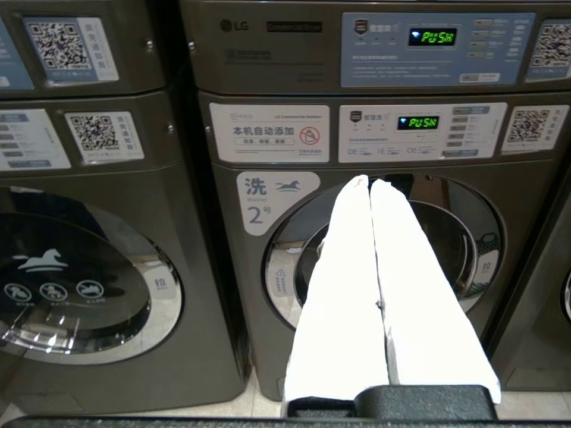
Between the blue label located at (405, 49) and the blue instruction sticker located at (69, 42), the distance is 47 centimeters.
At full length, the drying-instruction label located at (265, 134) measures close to 19 centimeters.
